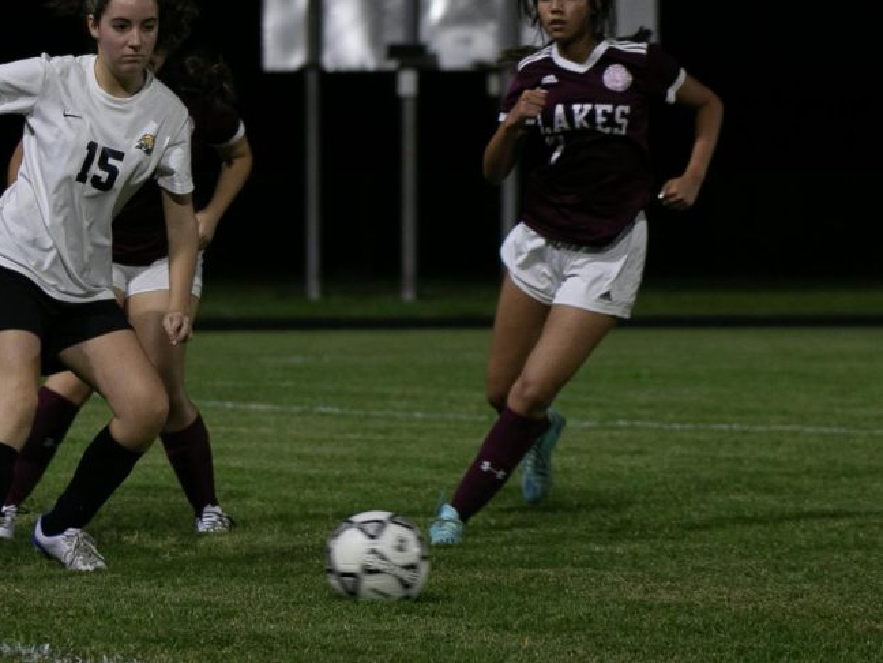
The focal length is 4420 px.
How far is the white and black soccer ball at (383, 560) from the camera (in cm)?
1310.2
